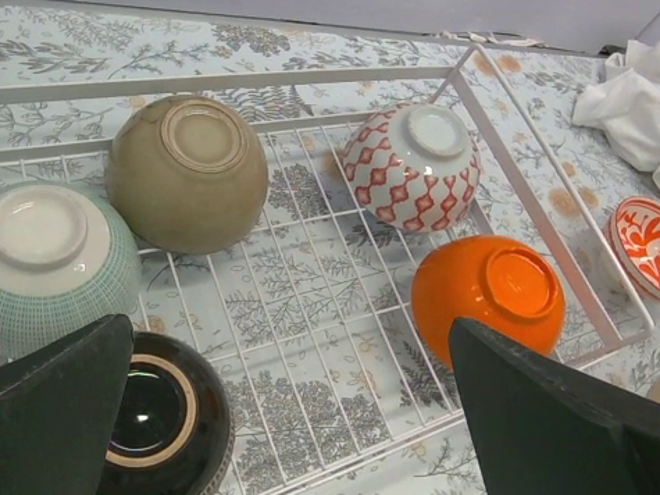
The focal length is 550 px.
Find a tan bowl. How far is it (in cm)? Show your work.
Pixel: (186, 171)
Edge pixels: (112, 149), (265, 200)
Size in the image = sqrt((265 - 112)^2 + (200 - 149)^2) = 161 px
Actual size: about 10.3 cm
Depth = focal length * actual size / size in the image = 550 * 10.3 / 161 = 35.2 cm
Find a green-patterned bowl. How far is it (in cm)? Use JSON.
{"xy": [42, 259], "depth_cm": 27.8}
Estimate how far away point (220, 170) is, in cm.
33.2
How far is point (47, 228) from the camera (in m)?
0.286
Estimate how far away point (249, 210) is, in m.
0.361
